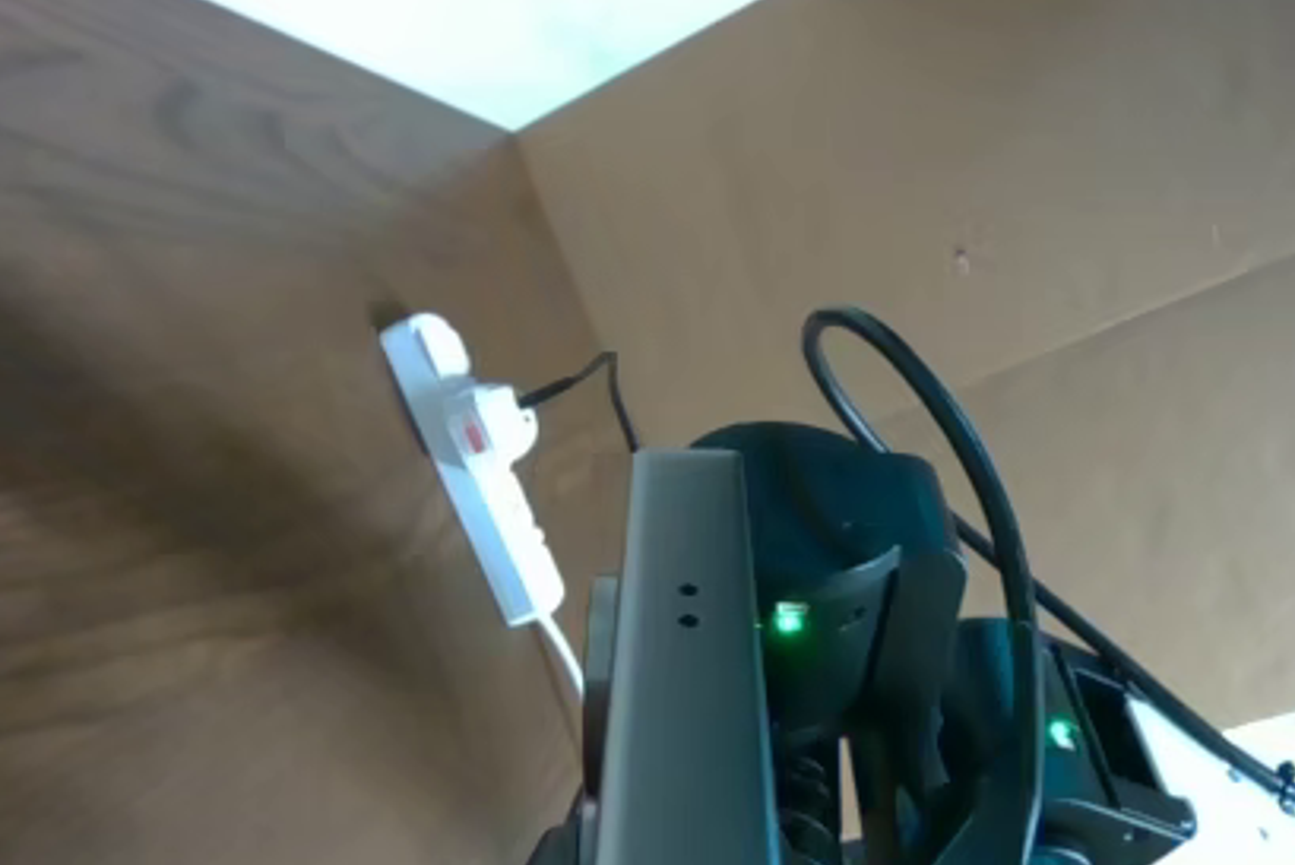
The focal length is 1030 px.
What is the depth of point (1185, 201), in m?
0.898
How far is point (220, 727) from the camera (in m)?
0.412
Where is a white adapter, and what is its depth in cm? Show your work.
Location: (476, 426)
Edges: (424, 313), (559, 600)
Span in pixels = sqrt((559 - 424)^2 + (600 - 313)^2) = 317 px
Actual span: about 20.6 cm
Distance = focal length * actual span / span in pixels = 1030 * 20.6 / 317 = 66.9 cm
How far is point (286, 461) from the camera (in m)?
0.514
